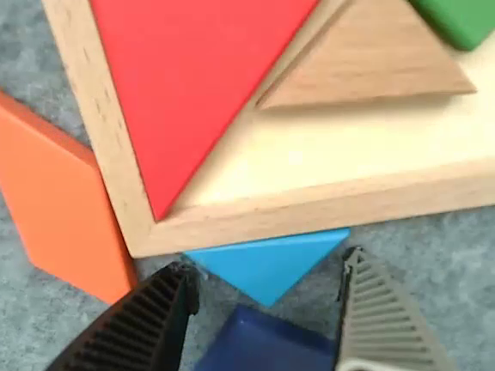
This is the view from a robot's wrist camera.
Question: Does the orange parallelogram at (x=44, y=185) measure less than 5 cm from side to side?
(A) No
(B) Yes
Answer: (B)

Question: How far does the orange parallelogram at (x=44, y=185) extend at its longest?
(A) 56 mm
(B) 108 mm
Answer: (A)

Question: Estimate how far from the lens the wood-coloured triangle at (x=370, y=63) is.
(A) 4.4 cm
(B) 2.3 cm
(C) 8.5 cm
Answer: (C)

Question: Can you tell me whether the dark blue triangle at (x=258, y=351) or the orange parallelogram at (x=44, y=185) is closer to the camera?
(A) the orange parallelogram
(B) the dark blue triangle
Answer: (A)

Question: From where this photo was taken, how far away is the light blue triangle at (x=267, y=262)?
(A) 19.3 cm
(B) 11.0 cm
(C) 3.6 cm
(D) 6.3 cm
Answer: (B)

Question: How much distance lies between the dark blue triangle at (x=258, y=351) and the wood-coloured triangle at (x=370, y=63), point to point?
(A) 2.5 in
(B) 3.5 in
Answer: (B)

